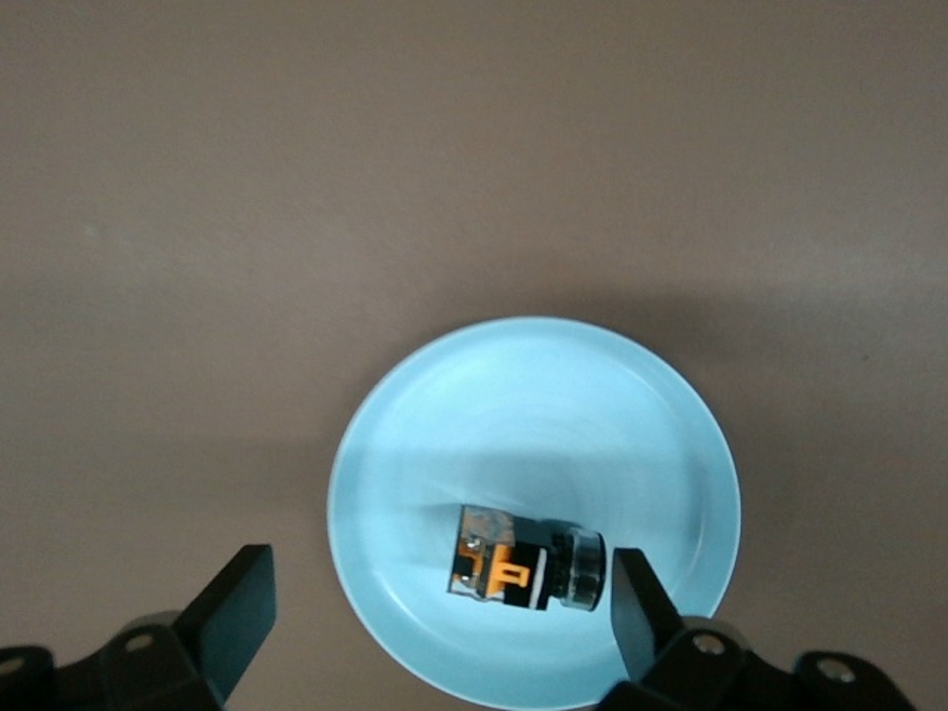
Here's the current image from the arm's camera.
1. Distance between end-effector fingertips and the pale blue round plate near x=445, y=445? Give it in mm. Number only.
110
2. The orange switch near x=526, y=560: still ahead of the fingertips after they advance 51 millimetres in the direction they face?
yes
3. is it lined up with the orange switch near x=526, y=560 within 30 millimetres or not
no
